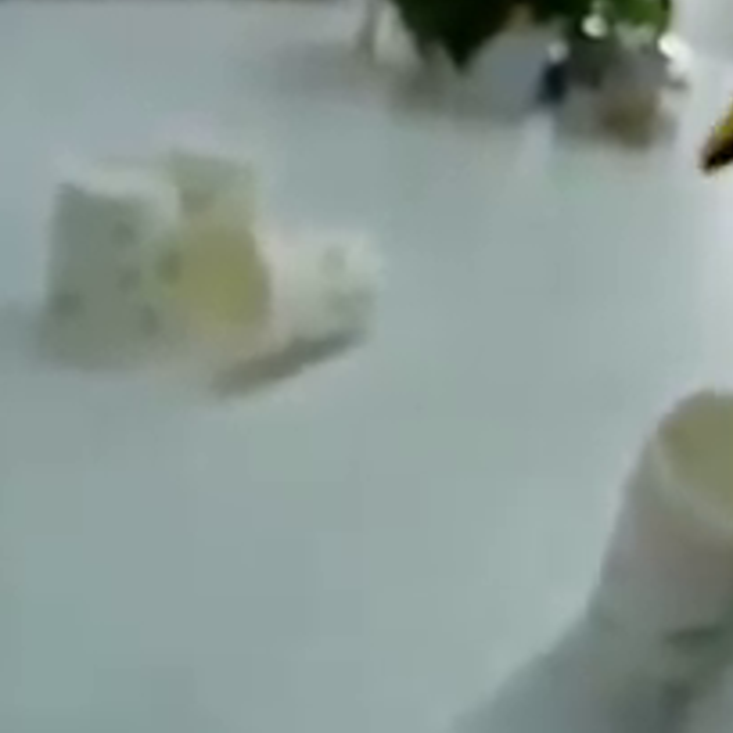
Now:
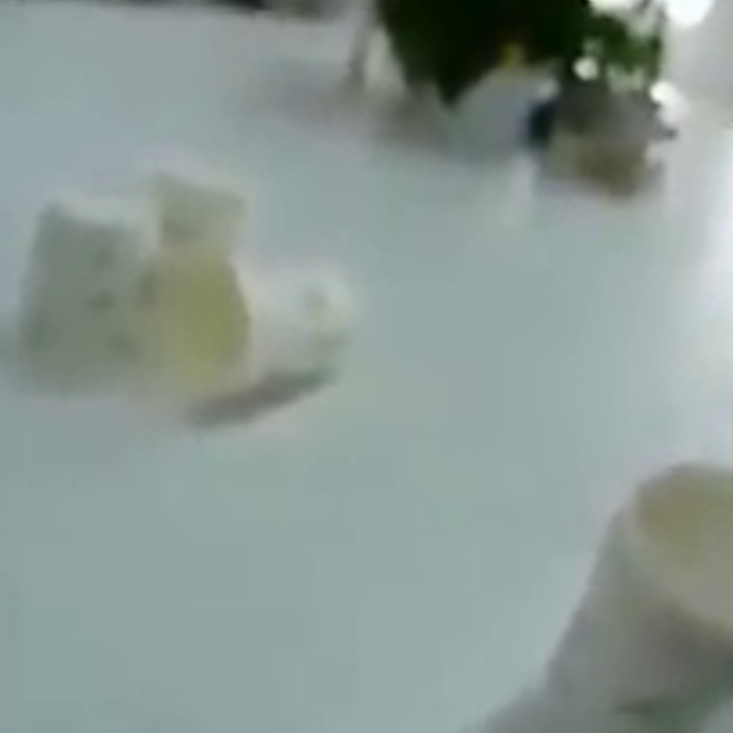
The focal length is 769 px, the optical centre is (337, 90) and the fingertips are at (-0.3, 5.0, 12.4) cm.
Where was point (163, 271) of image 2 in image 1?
[184, 243]
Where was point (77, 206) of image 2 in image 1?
[93, 181]
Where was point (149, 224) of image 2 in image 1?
[166, 196]
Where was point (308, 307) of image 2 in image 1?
[328, 269]
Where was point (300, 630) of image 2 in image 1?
[335, 586]
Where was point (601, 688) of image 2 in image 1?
[644, 620]
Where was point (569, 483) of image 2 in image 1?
[593, 424]
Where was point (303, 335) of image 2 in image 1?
[325, 297]
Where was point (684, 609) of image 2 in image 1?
[724, 537]
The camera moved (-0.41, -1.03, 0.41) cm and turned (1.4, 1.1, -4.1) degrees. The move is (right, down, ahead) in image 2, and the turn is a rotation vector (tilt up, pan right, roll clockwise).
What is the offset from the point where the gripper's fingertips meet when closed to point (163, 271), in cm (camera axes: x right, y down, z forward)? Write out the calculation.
In image 1: (184, 243)
Lens distortion: too large to triangulate
Depth by eye ≈ 33.9 cm
Right of the camera ≈ -8.0 cm
Down from the camera ≈ 8.3 cm
Offset = (right, down, depth) − fingertips = (-8.0, 8.3, 33.9) − (-0.3, 5.0, 12.4) = (-7.7, 3.3, 21.5) cm
Between the fingers? no
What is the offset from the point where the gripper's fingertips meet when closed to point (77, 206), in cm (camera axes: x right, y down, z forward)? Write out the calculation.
In image 1: (93, 181)
Lens distortion: too large to triangulate
Depth by eye ≈ 31.4 cm
Right of the camera ≈ -11.2 cm
Down from the camera ≈ 5.0 cm
Offset = (right, down, depth) − fingertips = (-11.2, 5.0, 31.4) − (-0.3, 5.0, 12.4) = (-10.9, 0.0, 19.0) cm
Between the fingers? no
